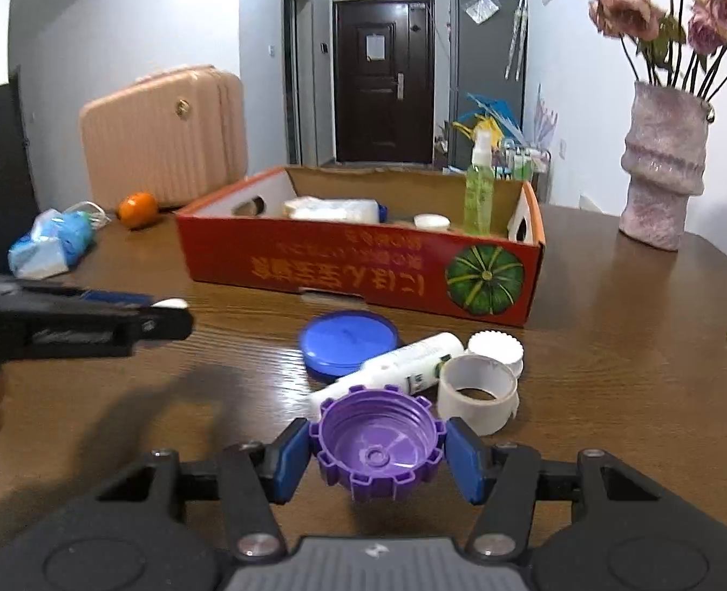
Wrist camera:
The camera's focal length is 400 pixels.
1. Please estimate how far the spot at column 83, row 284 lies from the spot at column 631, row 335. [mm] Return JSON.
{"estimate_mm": 591}
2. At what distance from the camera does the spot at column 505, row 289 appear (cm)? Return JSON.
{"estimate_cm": 28.7}
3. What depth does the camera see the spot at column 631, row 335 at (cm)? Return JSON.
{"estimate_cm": 28.9}
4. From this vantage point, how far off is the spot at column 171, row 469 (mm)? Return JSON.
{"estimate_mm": 80}
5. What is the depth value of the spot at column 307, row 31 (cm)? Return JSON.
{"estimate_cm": 352.0}
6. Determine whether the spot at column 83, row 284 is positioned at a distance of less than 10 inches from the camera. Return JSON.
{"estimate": false}
